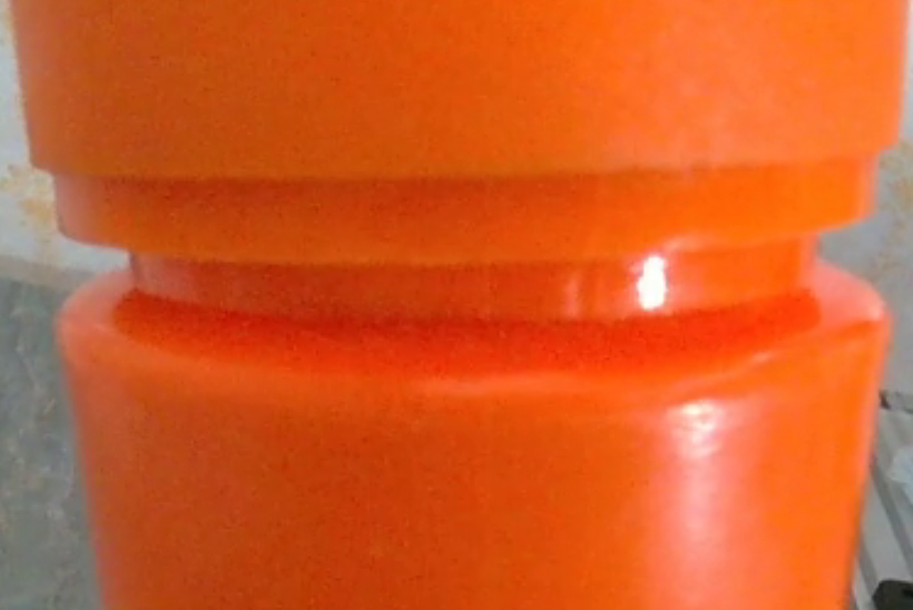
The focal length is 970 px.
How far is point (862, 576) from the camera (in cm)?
52.2
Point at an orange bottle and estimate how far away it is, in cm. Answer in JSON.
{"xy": [473, 380], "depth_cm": 4.5}
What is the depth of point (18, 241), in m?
0.68
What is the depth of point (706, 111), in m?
0.04
